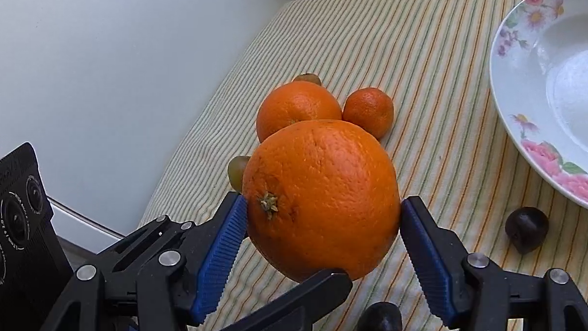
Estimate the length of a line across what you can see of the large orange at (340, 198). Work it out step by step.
Real span ≈ 5.8 cm
Edges: (247, 202), (398, 197)
Span in pixels = √((398 - 247)² + (202 - 197)²) = 151 px
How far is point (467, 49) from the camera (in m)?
0.214
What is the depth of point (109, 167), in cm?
31.7
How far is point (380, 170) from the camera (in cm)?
10.7
